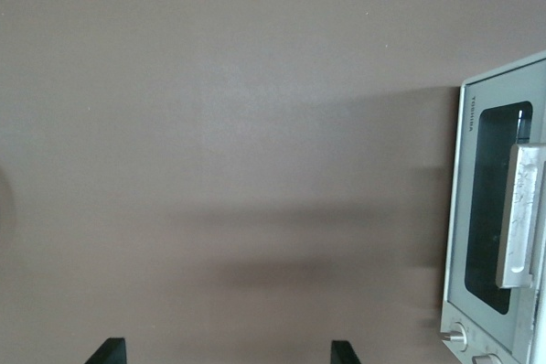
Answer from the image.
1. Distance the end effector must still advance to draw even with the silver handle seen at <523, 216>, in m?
0.166 meters.
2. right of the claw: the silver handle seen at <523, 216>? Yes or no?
Yes.
